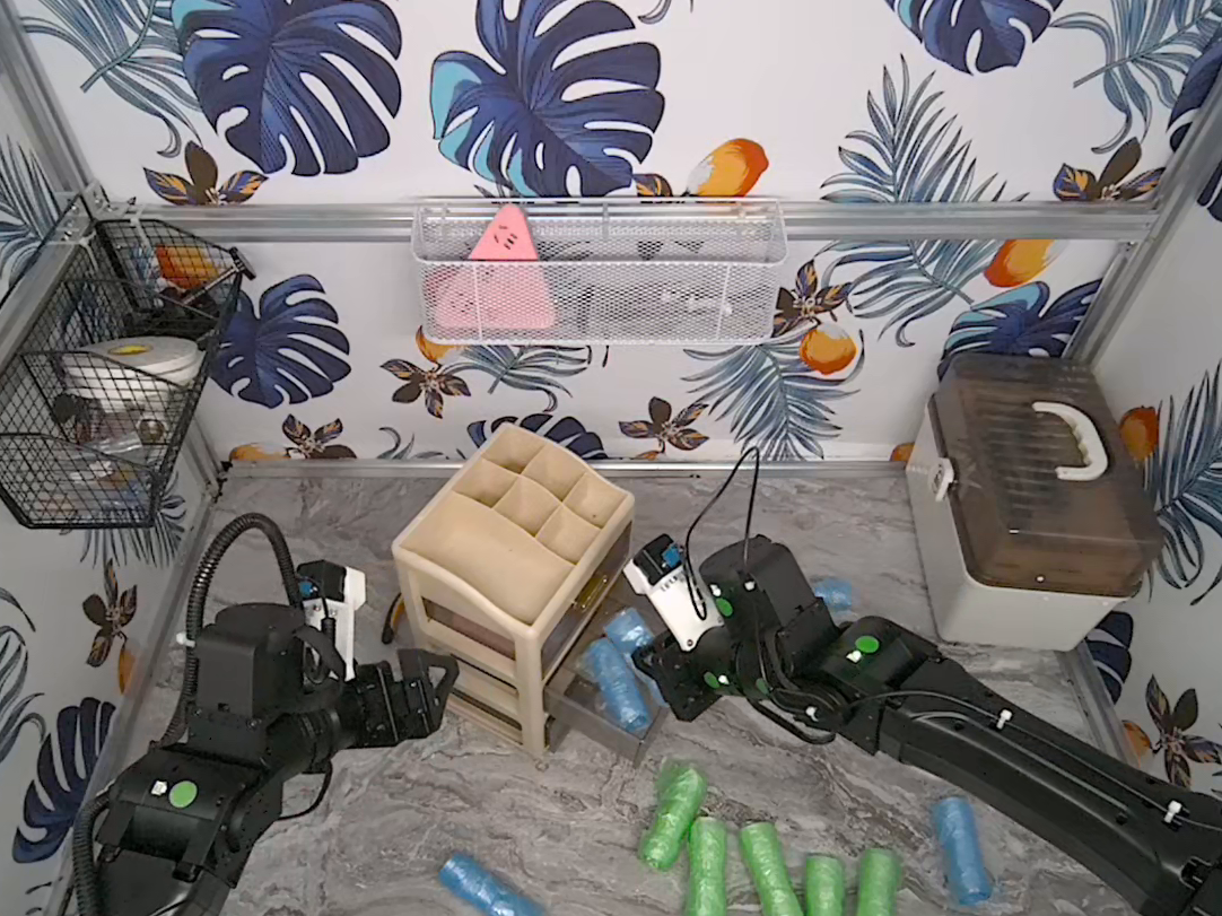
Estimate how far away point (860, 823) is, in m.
0.908
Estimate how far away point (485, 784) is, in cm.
93.7
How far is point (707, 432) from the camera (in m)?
1.252
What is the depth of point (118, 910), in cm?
45.2
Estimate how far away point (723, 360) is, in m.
1.150
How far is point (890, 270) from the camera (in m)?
1.030
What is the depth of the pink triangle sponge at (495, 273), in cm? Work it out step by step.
True span ≈ 12.2 cm
Opposite edges: (495, 215), (495, 331)
Span in pixels = 331 - 215 = 116 px
Focal length ≈ 840 px
Depth = focal length · true span / span in pixels = 840 · 12.2 / 116 = 88.3 cm
